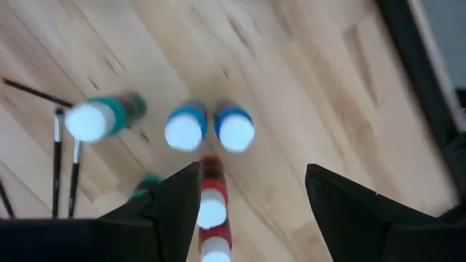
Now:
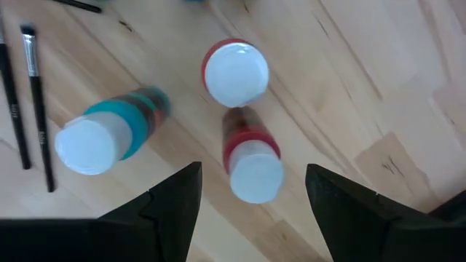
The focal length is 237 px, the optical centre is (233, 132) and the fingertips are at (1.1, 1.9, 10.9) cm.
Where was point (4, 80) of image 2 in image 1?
[53, 163]
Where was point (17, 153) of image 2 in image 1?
[50, 211]
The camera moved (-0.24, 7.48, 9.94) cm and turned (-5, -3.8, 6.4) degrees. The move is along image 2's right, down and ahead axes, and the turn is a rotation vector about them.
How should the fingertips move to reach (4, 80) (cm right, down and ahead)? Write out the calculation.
In image 1: (53, 163)
Lens distortion: small
Without the rotation = (53, 163) rotated by (5, 3.8, -6.4) degrees = (81, 159)
Parallax in y = 159 - 80 = 79 px
Pixels from centre = 159 - 132 = 27 px
Depth = (focal length * move down - pixels from centre * move ahead) / parallax = (237 * 7.48 - 27 * 9.94) / 79 = (1772.76 - 268.38) / 79 = 1504.38 / 79 = 19.0 cm
Right of the camera: about -18.7 cm
Down from the camera: about -4.2 cm
Offset = (right, down, depth) - fingertips = (-18.7, -4.2, 19.0) - (1.1, 1.9, 10.9) = (-19.8, -6.1, 8.1) cm
Is that point where the fingertips would close? no
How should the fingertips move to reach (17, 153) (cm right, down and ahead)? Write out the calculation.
In image 1: (50, 211)
Lens distortion: small
Without the rotation = (50, 211) rotated by (5, 3.8, -6.4) degrees = (86, 203)
Parallax in x = 86 - 17 = 69 px
Pixels from centre = 86 - 233 = -147 px
Depth = (focal length * move right - pixels from centre * move ahead) / parallax = (237 * (-0.24) - (-147) * 9.94) / 69 = (-56.88 - (-1461.18)) / 69 = 1404.3 / 69 = 20.4 cm
Right of the camera: about -18.9 cm
Down from the camera: about 1.9 cm
Offset = (right, down, depth) - fingertips = (-18.9, 1.9, 20.4) - (1.1, 1.9, 10.9) = (-20.0, 0.0, 9.5) cm
Is that point where the fingertips would close? no
